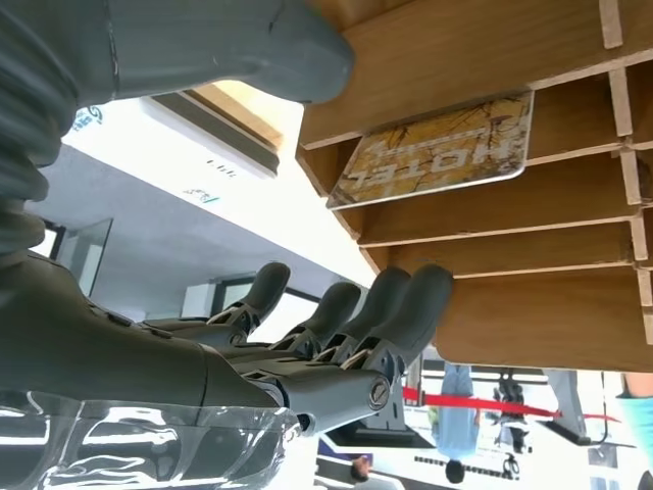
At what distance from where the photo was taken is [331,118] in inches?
6.10

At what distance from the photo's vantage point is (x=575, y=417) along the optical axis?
3.07m

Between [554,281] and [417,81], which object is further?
[554,281]

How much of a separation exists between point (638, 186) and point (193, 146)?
23.1 cm

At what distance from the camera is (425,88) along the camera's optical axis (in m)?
0.13

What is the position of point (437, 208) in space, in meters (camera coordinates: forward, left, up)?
(0.176, -0.045, 0.015)

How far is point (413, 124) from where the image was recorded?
135 mm

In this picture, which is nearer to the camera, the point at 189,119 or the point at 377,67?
the point at 377,67

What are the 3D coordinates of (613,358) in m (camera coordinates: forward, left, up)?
(0.180, -0.122, -0.048)

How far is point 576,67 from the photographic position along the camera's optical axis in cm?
10.7

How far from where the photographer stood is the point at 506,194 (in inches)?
6.31

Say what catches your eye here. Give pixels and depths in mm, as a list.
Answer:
- room key (438, 152): 116 mm
- rack (566, 256): 161 mm

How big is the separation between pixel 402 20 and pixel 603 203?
9.1cm

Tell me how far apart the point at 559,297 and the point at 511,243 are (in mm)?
51

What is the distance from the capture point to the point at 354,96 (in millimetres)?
152

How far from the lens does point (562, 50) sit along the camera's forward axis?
11.1 cm
